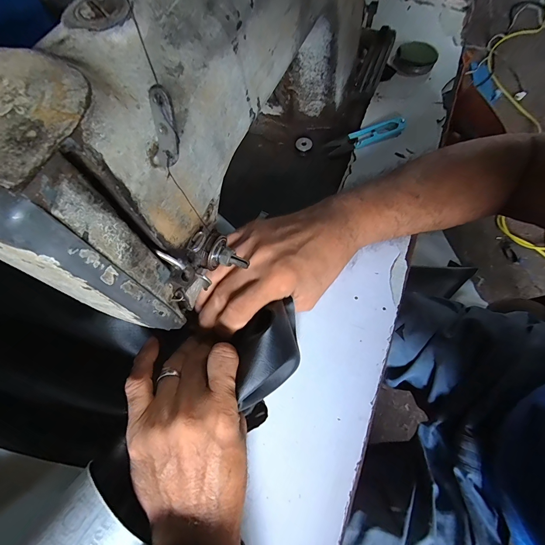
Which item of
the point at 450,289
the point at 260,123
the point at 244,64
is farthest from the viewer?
the point at 450,289

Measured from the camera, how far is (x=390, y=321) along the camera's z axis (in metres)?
0.291

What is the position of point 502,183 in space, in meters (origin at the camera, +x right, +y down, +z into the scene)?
(0.217, -0.084, 0.284)

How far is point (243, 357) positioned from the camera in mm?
229

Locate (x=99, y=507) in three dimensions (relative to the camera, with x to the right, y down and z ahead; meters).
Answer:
(-0.107, 0.146, 0.188)

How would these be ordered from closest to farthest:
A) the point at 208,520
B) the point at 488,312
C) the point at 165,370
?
the point at 208,520, the point at 165,370, the point at 488,312

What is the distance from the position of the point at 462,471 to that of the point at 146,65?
21.35 inches

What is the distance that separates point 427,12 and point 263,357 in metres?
0.585

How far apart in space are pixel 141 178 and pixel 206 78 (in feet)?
0.175

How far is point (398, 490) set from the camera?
0.425 meters

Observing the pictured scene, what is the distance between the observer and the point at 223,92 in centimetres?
14.3

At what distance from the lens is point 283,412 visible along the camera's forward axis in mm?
266

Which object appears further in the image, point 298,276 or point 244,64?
point 298,276

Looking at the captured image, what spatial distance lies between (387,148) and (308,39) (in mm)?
152

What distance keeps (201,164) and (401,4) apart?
1.814 ft

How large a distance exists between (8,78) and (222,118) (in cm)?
8.2

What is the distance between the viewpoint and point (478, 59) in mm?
1453

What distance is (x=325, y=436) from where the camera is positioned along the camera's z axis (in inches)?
10.12

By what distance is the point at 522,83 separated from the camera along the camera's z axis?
1.391 metres

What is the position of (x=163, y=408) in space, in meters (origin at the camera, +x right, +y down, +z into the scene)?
(-0.075, 0.093, 0.208)

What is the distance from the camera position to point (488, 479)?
395 mm

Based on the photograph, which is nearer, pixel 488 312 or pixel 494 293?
pixel 488 312

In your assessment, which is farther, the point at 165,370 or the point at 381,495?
the point at 381,495
